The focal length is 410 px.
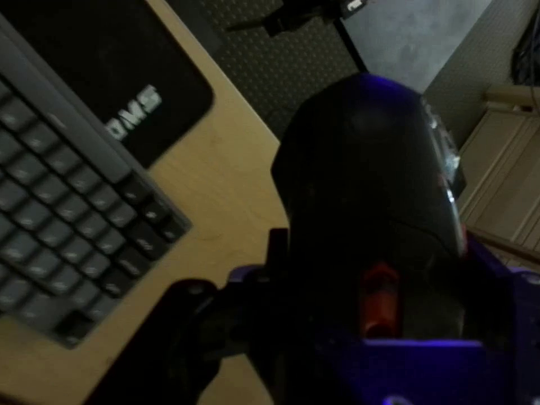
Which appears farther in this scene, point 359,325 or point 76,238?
point 76,238

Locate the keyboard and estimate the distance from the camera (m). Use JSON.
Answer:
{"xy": [41, 185], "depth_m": 0.278}

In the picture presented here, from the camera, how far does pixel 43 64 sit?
262mm

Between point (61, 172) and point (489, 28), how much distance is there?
6.823ft

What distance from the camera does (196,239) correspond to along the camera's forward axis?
1.273 ft

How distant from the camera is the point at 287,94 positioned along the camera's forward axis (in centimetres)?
135.2

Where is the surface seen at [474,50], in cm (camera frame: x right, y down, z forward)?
(92.8, -68.9, 181.8)

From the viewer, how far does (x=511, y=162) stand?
178.9 cm

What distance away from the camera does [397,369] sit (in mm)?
78

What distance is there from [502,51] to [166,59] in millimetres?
2114

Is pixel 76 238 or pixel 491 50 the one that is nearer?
pixel 76 238

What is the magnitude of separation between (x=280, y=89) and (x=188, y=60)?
1.042m

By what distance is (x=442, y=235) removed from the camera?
0.132 m

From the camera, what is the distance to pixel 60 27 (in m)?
0.275

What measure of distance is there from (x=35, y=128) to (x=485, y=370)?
0.907 ft

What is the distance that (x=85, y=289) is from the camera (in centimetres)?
31.1

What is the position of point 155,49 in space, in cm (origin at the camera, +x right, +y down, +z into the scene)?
(-8.4, -11.3, 31.3)

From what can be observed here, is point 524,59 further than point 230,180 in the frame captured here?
Yes
